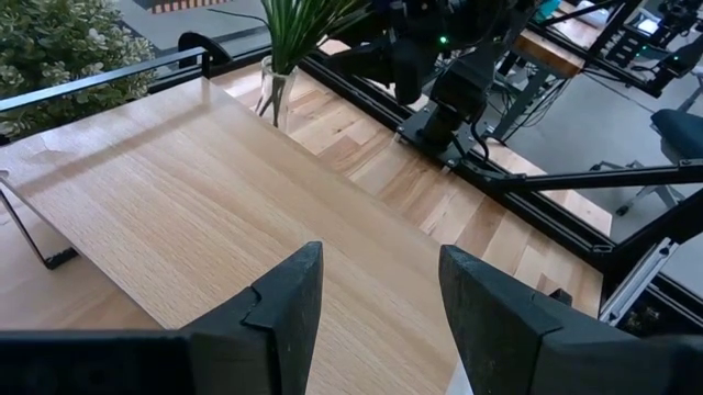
Operator: whats closer to the camera the spot at pixel <361, 363> or the spot at pixel <499, 19>
Robot: The spot at pixel <361, 363>
Operator: whats closer to the camera the spot at pixel <631, 113> or the spot at pixel <377, 289>
Robot: The spot at pixel <377, 289>
Operator: whats closer to the camera the spot at pixel <687, 151> or the spot at pixel <275, 207>
Robot: The spot at pixel <275, 207>
Operator: Tell me the distance from the viewpoint to the spot at pixel <308, 302>.
Robot: 8.4 centimeters
